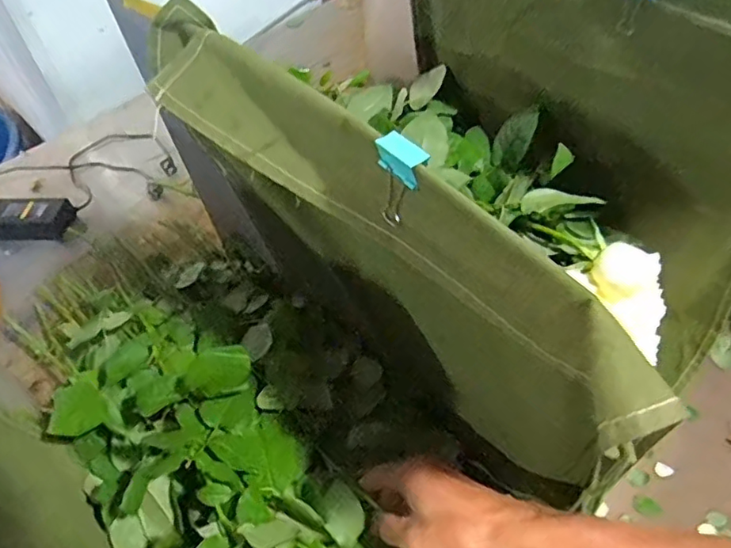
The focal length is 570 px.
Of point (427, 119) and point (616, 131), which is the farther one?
point (427, 119)

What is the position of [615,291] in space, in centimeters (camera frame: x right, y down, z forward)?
(22.1, 1.5, 50.6)

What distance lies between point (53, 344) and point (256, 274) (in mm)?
272

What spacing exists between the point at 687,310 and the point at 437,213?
451mm

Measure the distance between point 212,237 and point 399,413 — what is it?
1.323 feet

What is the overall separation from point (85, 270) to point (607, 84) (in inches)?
25.94

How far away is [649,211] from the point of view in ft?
1.937

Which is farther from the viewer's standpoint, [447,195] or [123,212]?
[123,212]

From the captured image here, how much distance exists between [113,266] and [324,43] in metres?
0.711

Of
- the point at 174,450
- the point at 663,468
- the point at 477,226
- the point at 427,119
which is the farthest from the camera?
the point at 663,468

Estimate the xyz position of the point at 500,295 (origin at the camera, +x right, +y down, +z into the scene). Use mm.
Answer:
(74, 12, 312)

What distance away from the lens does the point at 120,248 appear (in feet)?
2.492

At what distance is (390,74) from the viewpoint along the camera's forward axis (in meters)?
0.774

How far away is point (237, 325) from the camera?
2.103ft

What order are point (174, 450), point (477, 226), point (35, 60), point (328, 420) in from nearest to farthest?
point (477, 226) → point (174, 450) → point (328, 420) → point (35, 60)

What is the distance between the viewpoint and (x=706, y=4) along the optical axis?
436 millimetres

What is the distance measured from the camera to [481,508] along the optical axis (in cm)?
41.3

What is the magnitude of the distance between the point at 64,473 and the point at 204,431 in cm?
13.6

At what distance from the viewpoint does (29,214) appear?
0.845 meters

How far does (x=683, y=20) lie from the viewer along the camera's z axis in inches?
17.57

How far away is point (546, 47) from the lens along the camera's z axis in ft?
1.821

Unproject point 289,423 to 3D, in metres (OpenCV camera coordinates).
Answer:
(-0.075, 0.146, 0.556)

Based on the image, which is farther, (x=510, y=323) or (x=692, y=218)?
(x=692, y=218)
